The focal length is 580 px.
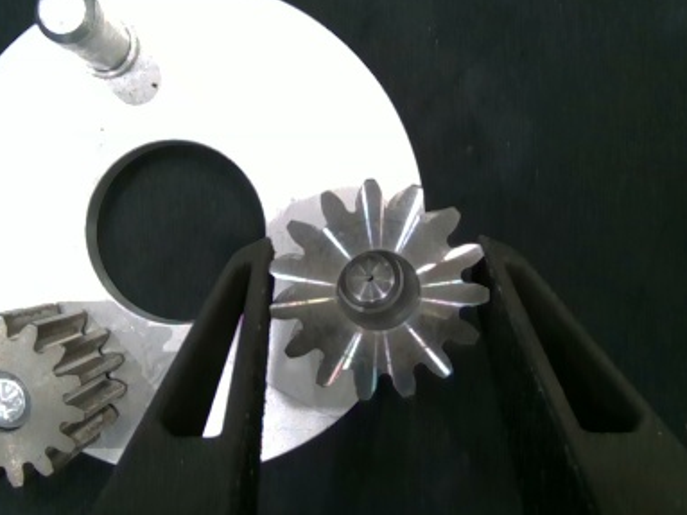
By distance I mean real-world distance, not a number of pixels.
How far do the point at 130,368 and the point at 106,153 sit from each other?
0.06 meters

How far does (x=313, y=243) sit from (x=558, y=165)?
0.288 feet

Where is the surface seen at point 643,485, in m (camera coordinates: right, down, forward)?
(0.036, 0.027, 0.070)

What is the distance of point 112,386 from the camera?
0.15 metres

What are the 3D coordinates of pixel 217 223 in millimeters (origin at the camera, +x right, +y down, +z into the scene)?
(-36, -10, 167)

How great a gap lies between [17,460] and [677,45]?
0.20m

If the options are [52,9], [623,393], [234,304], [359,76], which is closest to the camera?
[623,393]

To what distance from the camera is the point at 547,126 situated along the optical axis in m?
0.17

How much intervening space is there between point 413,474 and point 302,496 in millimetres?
33

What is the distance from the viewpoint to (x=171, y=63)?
0.16m

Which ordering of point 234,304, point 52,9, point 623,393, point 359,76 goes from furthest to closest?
1. point 359,76
2. point 52,9
3. point 234,304
4. point 623,393

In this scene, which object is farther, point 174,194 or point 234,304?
point 174,194

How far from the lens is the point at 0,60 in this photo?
162mm

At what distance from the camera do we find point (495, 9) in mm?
165

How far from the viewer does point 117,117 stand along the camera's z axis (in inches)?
6.37

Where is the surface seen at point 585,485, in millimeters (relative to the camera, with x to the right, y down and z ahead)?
(29, 28, 71)

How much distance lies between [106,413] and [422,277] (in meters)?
0.10

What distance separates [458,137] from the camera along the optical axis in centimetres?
16.5

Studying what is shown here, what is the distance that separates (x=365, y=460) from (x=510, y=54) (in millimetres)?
122

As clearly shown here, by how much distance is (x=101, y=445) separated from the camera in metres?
0.16

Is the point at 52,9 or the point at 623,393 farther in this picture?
the point at 52,9

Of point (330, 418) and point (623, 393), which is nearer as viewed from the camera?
point (623, 393)

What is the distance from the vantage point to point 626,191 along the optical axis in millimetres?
165
